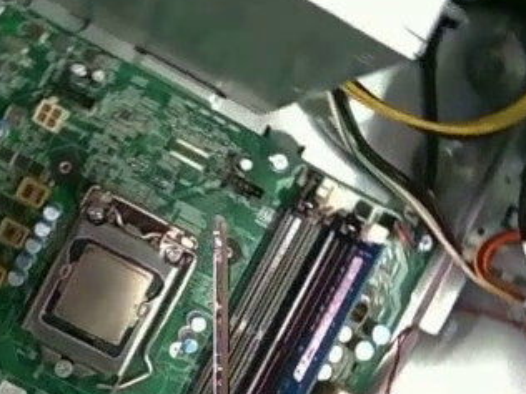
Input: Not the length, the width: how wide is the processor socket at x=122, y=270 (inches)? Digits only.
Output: 2.0
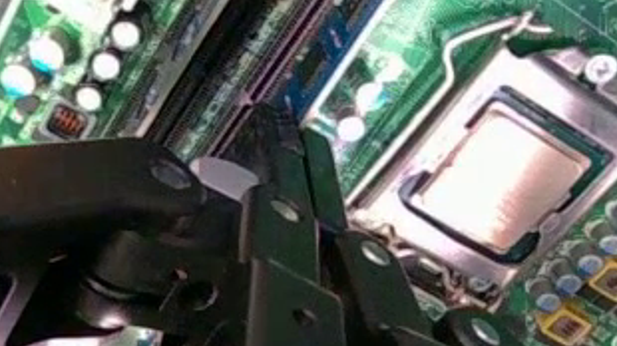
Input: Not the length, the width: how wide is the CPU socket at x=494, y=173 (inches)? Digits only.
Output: 2.2
